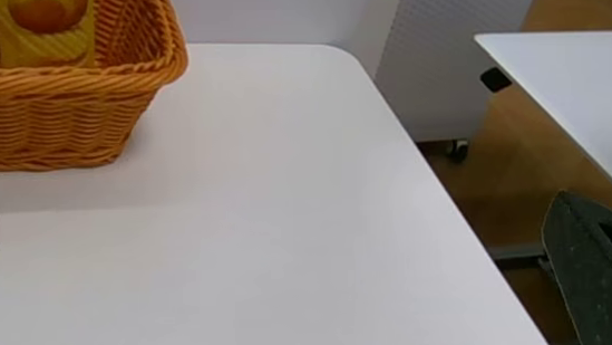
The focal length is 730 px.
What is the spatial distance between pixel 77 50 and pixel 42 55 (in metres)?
0.022

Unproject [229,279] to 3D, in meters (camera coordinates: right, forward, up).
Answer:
(-0.045, 0.419, -0.063)

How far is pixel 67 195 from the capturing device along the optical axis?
445 mm

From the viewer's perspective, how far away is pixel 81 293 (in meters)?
0.384

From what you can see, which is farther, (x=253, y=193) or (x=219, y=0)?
(x=219, y=0)

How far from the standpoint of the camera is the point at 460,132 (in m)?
1.915

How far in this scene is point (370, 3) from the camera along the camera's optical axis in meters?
0.668

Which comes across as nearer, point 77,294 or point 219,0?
point 77,294

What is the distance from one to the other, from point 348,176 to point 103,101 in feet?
0.622

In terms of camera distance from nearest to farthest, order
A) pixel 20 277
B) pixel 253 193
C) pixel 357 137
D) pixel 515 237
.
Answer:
pixel 20 277 < pixel 253 193 < pixel 357 137 < pixel 515 237

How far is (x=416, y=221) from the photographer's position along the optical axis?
0.500m

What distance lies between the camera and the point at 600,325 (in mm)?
113

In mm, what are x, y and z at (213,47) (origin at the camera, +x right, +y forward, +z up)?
(-81, 629, 106)

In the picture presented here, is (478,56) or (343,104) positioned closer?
(343,104)

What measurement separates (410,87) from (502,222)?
393 mm

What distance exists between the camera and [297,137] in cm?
54.9

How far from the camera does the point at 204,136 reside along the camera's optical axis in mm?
528

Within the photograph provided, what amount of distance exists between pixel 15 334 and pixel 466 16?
1.484 meters

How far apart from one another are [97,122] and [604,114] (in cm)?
97.9

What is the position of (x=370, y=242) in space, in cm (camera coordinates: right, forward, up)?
(4.0, 47.3, -4.6)

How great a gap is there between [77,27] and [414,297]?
265mm

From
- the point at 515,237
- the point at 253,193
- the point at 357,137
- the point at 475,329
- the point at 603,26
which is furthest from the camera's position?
the point at 603,26

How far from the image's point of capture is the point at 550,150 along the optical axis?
84.10 inches
